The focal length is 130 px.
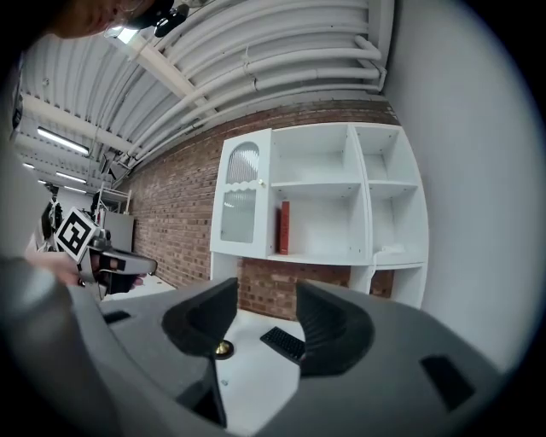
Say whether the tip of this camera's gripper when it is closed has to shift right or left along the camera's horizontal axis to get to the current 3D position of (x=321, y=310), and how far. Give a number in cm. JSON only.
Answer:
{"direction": "right", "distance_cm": 3.8}

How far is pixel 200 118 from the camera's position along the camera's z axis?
3.576 feet

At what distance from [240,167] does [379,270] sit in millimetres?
1002

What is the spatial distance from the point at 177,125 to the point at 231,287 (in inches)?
68.77

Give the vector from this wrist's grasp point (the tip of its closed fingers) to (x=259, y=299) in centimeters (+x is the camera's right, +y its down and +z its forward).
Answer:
(-6.6, 51.4, 70.2)

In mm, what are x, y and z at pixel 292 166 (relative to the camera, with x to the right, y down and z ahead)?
(143, -339, 804)

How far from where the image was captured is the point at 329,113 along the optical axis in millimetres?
850

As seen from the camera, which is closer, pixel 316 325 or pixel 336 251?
pixel 316 325

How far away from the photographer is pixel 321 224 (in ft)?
2.309

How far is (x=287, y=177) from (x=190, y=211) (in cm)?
94.9

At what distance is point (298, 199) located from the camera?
2.398 ft

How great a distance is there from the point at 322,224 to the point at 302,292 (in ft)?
2.200

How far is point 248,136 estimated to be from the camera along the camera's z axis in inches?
25.18

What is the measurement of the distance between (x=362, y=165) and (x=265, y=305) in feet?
3.245

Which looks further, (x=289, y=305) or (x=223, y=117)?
(x=223, y=117)

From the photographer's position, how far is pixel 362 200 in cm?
45.7

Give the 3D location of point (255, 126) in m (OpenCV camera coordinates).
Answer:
(-0.135, -0.832, 1.032)

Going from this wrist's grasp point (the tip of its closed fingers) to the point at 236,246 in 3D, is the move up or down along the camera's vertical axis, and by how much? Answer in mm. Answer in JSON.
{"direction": "down", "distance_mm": 77}

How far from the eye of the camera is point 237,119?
1.123 m

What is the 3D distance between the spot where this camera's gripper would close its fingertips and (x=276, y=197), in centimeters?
55.7

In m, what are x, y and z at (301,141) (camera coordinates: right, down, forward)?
(0.180, -0.441, 0.669)

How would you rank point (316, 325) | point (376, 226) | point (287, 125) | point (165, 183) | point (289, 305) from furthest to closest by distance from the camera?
point (165, 183) → point (287, 125) → point (289, 305) → point (376, 226) → point (316, 325)

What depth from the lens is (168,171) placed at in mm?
1368

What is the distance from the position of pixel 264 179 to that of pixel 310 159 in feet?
1.344

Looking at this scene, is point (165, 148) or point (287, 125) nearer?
point (287, 125)

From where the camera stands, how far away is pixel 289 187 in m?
0.574

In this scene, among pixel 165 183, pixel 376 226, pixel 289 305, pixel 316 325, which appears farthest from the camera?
pixel 165 183
